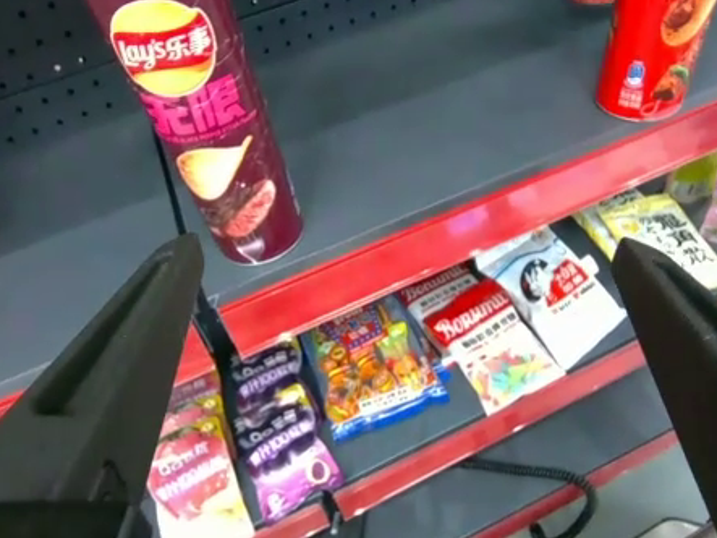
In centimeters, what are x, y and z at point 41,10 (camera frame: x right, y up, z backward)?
(-27.4, 22.3, -46.7)

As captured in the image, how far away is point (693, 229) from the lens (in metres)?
0.81

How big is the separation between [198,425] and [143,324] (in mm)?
658

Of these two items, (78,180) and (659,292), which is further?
(78,180)

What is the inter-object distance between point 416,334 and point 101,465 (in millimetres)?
688

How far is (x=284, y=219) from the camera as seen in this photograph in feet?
1.17

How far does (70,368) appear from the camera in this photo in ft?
0.29

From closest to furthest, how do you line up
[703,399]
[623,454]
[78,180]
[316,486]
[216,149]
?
1. [703,399]
2. [216,149]
3. [78,180]
4. [316,486]
5. [623,454]

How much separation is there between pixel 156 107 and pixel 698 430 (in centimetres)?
27.5

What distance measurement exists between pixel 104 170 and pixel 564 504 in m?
0.96

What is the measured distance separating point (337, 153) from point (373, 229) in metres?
0.10

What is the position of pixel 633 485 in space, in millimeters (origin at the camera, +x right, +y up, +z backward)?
(550, -432, -1035)

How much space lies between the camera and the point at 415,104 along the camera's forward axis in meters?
0.47

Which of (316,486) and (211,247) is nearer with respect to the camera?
(211,247)

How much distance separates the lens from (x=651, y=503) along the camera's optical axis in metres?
1.02

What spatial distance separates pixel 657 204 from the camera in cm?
84.9

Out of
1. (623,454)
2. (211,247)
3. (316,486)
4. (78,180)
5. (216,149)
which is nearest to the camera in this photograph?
(216,149)

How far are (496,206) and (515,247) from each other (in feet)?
1.43

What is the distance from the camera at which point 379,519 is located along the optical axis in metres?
0.98

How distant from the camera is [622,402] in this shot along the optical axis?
3.490ft

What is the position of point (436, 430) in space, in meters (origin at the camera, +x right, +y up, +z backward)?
(0.101, -0.210, -0.685)

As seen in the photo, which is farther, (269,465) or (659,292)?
(269,465)

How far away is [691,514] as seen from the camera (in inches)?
39.62
